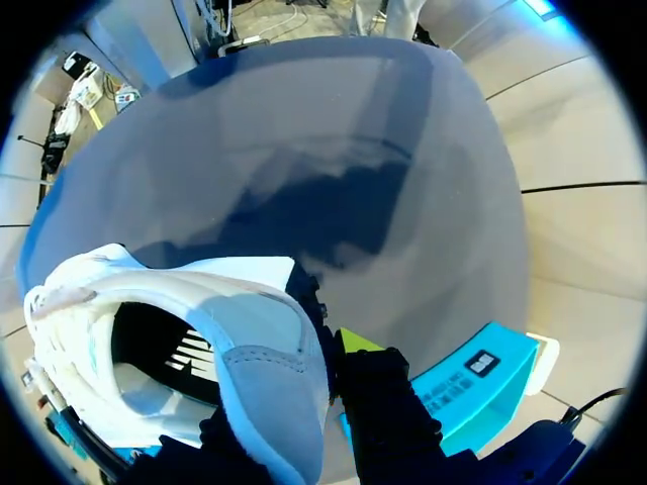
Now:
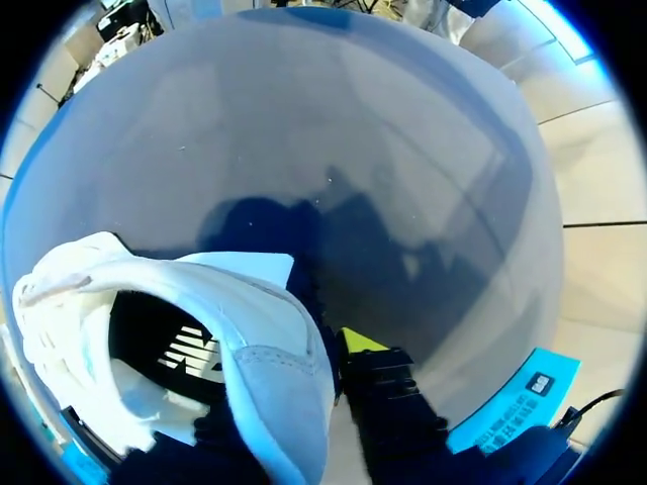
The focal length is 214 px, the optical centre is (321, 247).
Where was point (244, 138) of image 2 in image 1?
[168, 206]
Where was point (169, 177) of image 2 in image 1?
[139, 234]
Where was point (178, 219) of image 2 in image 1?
[148, 256]
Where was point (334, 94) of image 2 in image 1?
[212, 158]
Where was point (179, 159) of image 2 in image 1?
[142, 223]
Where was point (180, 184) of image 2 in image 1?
[145, 237]
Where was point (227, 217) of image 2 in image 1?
[169, 251]
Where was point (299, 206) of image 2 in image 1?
[199, 240]
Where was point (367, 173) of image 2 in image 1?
[234, 210]
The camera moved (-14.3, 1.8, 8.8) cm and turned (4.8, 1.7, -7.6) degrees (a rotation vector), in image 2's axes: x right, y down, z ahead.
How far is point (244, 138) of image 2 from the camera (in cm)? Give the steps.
Match in image 1: (168, 206)
Lens distortion: too large to triangulate
Depth by eye ≈ 13.5 cm
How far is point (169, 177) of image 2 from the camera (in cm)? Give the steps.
Match in image 1: (139, 234)
Lens distortion: too large to triangulate
Depth by eye ≈ 12.4 cm
